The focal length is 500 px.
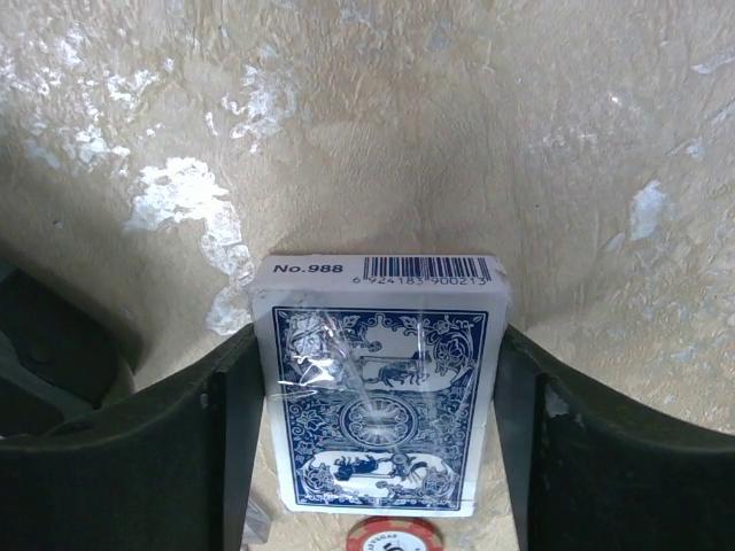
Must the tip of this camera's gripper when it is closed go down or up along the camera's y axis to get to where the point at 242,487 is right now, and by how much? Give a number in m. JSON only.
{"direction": "down", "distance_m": 0.031}

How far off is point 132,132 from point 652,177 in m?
0.132

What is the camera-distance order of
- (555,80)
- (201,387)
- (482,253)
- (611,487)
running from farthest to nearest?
1. (482,253)
2. (555,80)
3. (201,387)
4. (611,487)

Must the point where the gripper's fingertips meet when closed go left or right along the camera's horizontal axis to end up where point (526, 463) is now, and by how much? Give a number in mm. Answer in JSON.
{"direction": "right", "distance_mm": 31}

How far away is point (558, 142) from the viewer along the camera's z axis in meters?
0.122

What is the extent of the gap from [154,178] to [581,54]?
4.30 inches

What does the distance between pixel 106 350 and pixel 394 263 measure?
8.3cm

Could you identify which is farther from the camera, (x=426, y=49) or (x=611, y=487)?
(x=426, y=49)

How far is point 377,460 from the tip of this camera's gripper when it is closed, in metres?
0.039

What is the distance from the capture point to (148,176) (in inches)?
5.21

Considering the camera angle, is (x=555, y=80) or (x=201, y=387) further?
(x=555, y=80)

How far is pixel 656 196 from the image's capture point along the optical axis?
127 mm

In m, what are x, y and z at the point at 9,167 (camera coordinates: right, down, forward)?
(-0.094, -0.028, 0.133)

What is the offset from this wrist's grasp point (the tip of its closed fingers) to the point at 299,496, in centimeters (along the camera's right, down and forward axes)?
(-2.6, 5.5, 1.3)

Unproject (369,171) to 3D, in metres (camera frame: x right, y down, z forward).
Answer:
(0.001, -0.026, 0.128)

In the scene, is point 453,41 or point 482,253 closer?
point 453,41

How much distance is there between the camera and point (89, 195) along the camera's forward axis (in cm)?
13.6

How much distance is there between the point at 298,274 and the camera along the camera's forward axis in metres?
0.130

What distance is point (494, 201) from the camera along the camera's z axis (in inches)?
5.12

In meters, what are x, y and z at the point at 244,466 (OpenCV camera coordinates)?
(-0.029, 0.045, 0.116)

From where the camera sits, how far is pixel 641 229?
0.430 feet

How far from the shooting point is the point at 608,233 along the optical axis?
5.21 inches

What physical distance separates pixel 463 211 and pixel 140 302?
0.099 meters

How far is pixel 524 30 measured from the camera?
0.362ft

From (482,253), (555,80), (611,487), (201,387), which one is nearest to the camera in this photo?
(611,487)

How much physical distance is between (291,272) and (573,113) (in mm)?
80

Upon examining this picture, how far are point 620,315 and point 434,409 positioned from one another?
62mm
